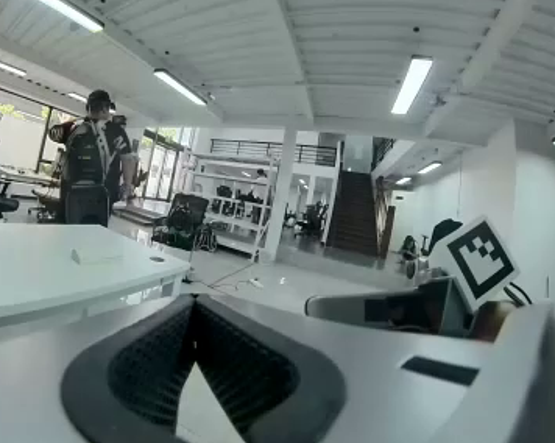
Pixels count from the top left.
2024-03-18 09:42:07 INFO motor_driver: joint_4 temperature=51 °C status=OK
How far back from the lens is the person @ column 86, row 170 (meters)?
Approximately 1.16 metres
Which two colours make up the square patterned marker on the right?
Black and white
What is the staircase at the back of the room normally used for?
It is used for walking between floors.
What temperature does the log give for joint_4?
The log gives a temperature of 51 °C for joint_4.
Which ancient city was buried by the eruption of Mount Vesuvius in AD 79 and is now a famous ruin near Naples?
Pompeii was buried by the eruption.
Let me know the depth of the point at column 237, row 161. Measure in meters.
Approximately 4.41 metres
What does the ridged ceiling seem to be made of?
Corrugated metal
